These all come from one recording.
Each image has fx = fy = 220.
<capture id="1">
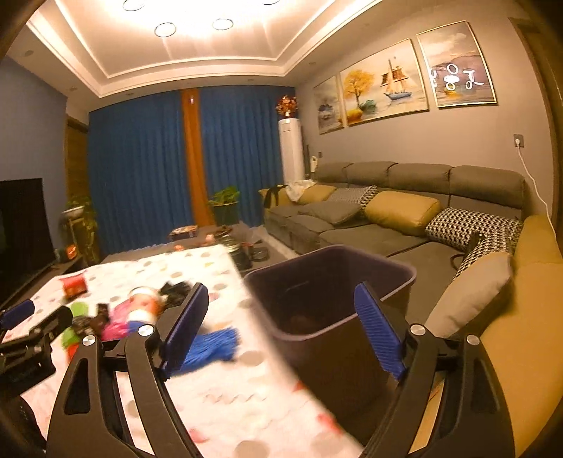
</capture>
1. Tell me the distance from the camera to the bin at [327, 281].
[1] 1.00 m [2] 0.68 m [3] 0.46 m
3
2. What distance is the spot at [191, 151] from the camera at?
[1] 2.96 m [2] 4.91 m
1
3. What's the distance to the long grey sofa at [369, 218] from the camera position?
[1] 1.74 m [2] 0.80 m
1
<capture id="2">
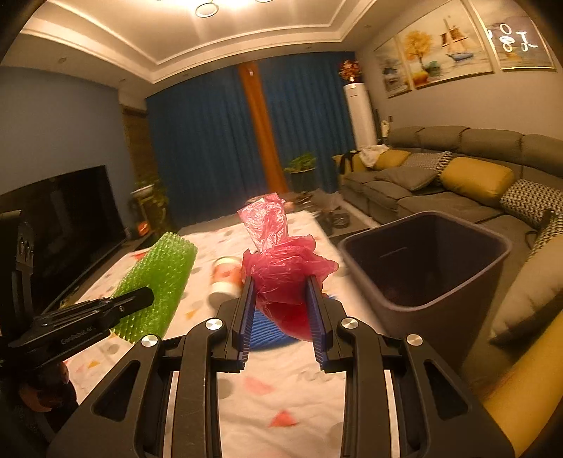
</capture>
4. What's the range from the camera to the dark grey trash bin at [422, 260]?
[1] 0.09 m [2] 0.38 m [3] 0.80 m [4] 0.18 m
2
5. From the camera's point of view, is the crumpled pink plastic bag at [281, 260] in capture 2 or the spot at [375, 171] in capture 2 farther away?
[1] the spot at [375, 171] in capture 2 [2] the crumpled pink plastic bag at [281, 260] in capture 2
1
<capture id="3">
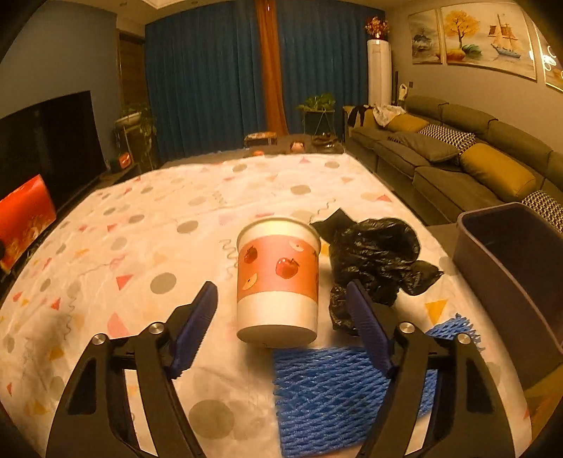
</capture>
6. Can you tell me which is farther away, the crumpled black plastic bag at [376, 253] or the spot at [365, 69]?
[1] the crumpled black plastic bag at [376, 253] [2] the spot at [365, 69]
2
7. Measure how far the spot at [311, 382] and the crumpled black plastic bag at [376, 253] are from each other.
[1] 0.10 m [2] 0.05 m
1
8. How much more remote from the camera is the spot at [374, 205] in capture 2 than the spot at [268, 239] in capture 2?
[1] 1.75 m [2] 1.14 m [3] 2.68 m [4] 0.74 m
1
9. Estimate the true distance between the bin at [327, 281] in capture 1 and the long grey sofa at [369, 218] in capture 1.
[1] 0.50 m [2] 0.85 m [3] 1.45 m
3
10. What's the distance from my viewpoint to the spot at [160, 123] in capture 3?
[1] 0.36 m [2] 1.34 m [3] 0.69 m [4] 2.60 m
4
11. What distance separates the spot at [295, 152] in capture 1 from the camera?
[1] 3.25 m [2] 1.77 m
1
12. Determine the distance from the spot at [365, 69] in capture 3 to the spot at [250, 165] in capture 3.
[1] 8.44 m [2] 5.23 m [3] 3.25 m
3
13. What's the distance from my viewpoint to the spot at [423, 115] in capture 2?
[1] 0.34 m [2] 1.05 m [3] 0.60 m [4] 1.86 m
4
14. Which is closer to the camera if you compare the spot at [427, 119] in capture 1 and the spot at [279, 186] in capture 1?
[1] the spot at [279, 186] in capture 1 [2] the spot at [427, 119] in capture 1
2
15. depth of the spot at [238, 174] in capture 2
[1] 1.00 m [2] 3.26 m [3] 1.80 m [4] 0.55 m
2
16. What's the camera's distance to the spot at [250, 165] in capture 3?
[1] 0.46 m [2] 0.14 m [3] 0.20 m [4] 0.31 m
1
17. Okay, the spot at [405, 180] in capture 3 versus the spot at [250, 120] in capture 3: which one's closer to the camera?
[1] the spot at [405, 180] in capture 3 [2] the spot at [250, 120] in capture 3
1
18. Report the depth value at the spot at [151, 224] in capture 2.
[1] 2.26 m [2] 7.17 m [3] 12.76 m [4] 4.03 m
1
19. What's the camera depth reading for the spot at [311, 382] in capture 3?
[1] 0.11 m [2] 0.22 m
1
